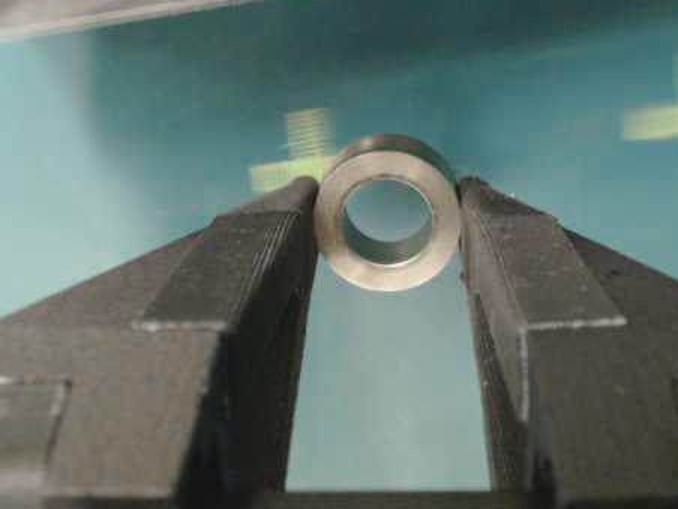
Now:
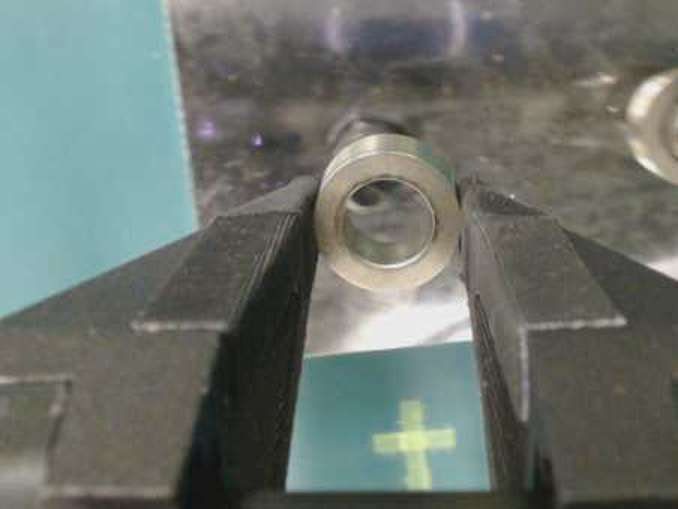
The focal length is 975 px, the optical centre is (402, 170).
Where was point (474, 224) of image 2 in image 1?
moved
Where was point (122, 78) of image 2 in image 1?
out of view
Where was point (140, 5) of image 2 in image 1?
out of view
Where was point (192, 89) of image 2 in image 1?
out of view
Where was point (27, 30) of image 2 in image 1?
out of view
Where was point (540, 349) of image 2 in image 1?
on the gripper
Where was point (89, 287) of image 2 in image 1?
on the gripper
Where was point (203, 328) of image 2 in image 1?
on the gripper
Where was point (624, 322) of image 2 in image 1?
on the gripper
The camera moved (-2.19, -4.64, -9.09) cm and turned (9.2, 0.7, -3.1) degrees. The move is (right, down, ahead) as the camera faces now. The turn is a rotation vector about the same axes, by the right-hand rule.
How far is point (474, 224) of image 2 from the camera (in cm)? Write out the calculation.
Match in image 1: it moved, so can't triangulate
Depth by eye ≈ 13.3 cm
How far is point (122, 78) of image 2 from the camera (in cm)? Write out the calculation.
Match in image 1: out of view, so can't triangulate
Depth by eye ≈ 25.4 cm
